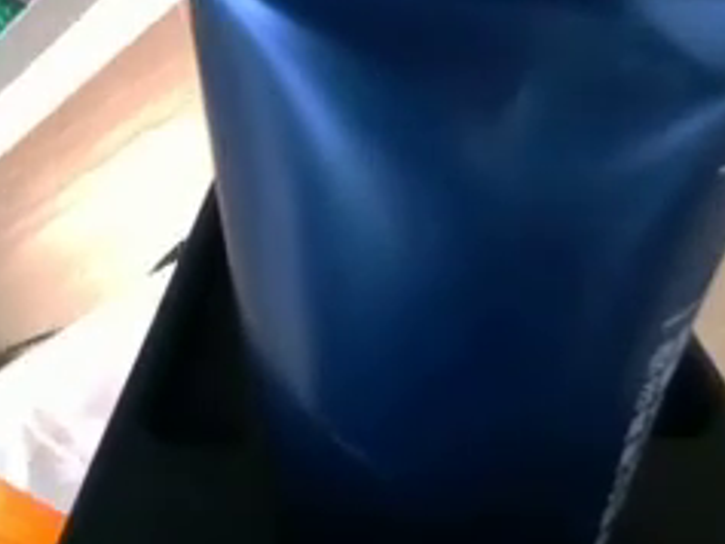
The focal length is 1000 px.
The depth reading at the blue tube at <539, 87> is 4.8 centimeters.
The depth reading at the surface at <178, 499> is 7.8 centimeters.
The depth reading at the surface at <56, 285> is 70.1 centimeters.
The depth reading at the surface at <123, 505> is 7.8 centimeters.
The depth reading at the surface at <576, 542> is 7.0 centimeters.
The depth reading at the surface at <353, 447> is 6.4 centimeters.
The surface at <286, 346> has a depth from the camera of 6.1 centimeters.
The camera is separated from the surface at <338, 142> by 4.9 centimeters.
